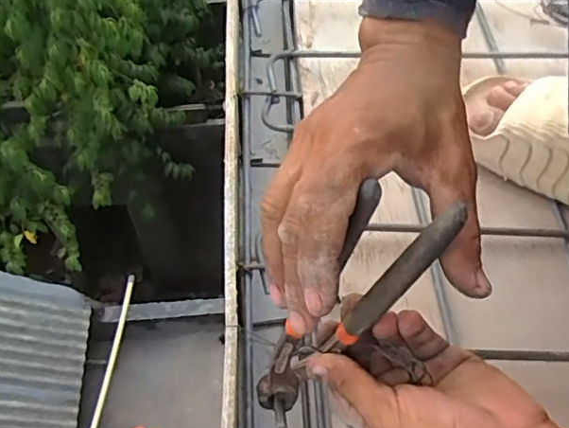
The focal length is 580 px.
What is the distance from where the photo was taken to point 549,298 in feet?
1.73

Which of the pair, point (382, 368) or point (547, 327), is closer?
point (382, 368)

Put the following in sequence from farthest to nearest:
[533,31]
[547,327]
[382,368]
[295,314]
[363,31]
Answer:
[533,31] > [547,327] > [382,368] > [363,31] > [295,314]

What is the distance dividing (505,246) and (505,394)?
23.3 centimetres

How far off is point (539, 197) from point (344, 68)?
10.05 inches

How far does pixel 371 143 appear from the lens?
0.889 feet

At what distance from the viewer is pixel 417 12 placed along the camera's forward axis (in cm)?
30.8

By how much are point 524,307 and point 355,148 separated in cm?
33.4

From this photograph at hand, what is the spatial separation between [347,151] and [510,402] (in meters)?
0.18

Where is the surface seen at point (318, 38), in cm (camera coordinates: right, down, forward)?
(4.1, -21.1, 69.6)

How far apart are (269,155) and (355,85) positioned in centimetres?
40.4

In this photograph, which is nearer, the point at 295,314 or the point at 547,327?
the point at 295,314

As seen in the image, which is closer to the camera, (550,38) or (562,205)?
(562,205)

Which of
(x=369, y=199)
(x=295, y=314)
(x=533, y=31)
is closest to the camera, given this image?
(x=369, y=199)

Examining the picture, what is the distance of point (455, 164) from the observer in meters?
0.30

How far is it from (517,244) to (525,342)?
89 mm

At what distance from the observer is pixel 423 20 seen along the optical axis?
1.006 feet

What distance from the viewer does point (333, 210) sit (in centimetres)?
25.3

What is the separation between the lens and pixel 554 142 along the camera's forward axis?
1.748ft

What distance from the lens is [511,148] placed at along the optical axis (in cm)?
55.2

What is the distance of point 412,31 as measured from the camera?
1.020 ft

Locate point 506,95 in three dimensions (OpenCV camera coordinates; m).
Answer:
(0.225, -0.121, 0.591)

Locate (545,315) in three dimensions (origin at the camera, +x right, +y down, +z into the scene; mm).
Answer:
(233, 91, 520)
